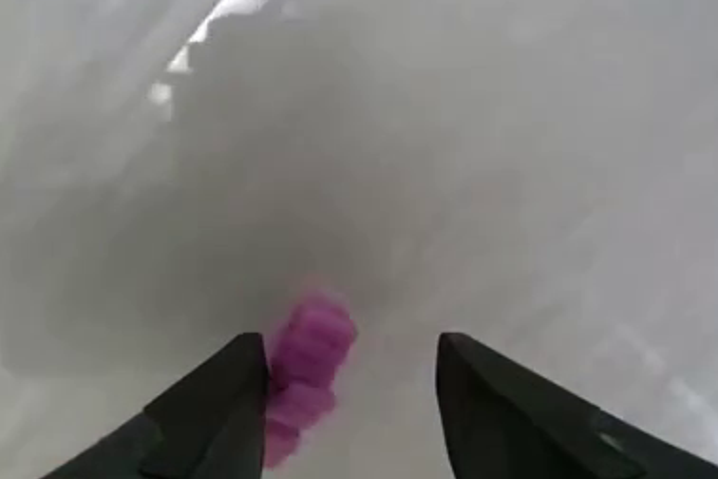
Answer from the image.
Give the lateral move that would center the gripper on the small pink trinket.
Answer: 0.8 cm to the left
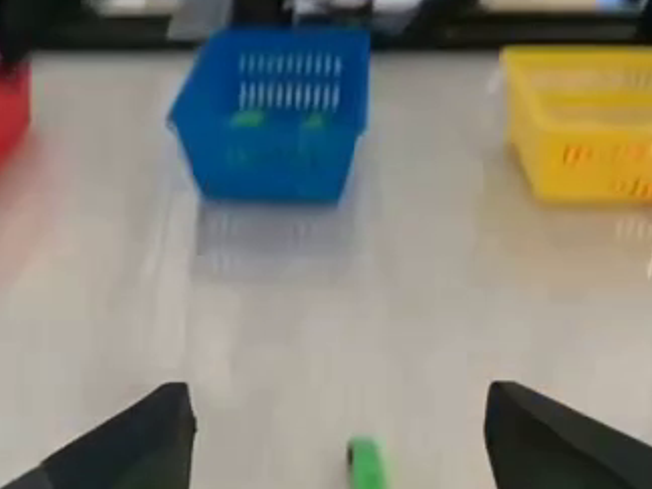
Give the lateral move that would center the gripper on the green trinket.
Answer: 2.3 cm to the right
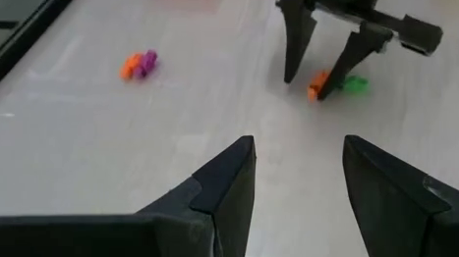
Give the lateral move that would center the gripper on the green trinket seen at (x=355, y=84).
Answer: 7.7 cm to the right
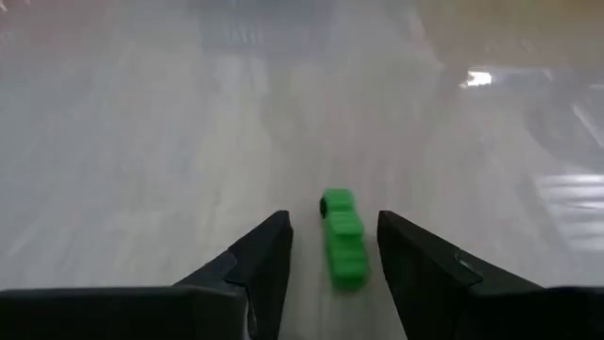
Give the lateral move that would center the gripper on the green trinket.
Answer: 0.3 cm to the right
